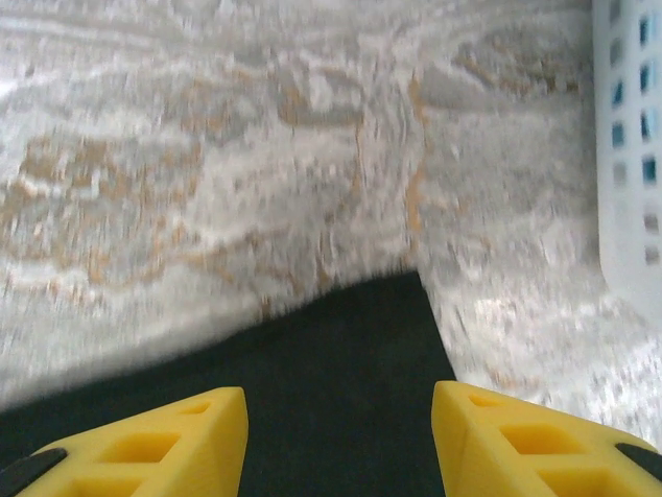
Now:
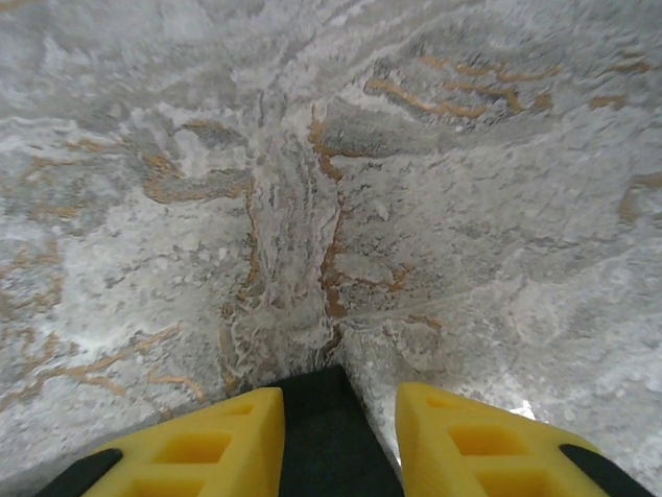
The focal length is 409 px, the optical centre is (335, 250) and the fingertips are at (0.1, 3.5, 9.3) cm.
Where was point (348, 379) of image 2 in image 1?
[421, 282]
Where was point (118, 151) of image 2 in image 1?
[263, 83]
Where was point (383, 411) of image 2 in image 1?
[441, 315]
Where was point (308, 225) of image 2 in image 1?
[400, 156]
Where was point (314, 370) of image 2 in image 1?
[391, 274]
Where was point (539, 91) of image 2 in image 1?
[570, 80]
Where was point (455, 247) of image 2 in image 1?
[505, 186]
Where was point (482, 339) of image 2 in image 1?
[520, 259]
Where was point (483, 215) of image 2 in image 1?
[526, 164]
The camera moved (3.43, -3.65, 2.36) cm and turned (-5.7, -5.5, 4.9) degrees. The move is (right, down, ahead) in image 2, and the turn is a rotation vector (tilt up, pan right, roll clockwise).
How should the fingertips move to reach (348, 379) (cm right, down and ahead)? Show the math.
Match in image 1: (421, 282)
Lens distortion: small
Corrected for the turn = (421, 282) rotated by (5.7, 5.5, -4.9) degrees = (463, 232)
Parallax in y = 232 - 379 = -147 px
Pixels from centre = 232 - 250 = -18 px
Depth = (focal length * move down - pixels from centre * move ahead) / parallax = (409 * (-3.65) - (-18) * 2.36) / (-147) = (-1492.85 - (-42.48)) / (-147) = -1450.37 / (-147) = 9.9 cm
Right of the camera = (x - centre x) * depth / focal length = (348 - 335) * 9.9 / 409 = 0.3 cm
Down from the camera = (y - centre y) * depth / focal length = (379 - 250) * 9.9 / 409 = 3.1 cm
From the fingertips = (right, down, depth) - fingertips = (0.3, 3.1, 9.9) - (0.1, 3.5, 9.3) = (0.2, -0.4, 0.6) cm
Between the fingers? maybe
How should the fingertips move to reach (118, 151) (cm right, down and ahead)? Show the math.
Match in image 1: (263, 83)
Lens distortion: small
Corrected for the turn = (263, 83) rotated by (5.7, 5.5, -4.9) degrees = (284, 42)
Parallax in x = 284 - 118 = 166 px
Pixels from centre = 284 - 335 = -51 px
Depth = (focal length * move right - pixels from centre * move ahead) / parallax = (409 * 3.43 - (-51) * 2.36) / 166 = (1402.87 - (-120.36)) / 166 = 1523.23 / 166 = 9.2 cm
Right of the camera = (x - centre x) * depth / focal length = (118 - 335) * 9.2 / 409 = -4.9 cm
Down from the camera = (y - centre y) * depth / focal length = (151 - 250) * 9.2 / 409 = -2.2 cm
From the fingertips = (right, down, depth) - fingertips = (-4.9, -2.2, 9.2) - (0.1, 3.5, 9.3) = (-5.0, -5.7, -0.1) cm
Between the fingers? no
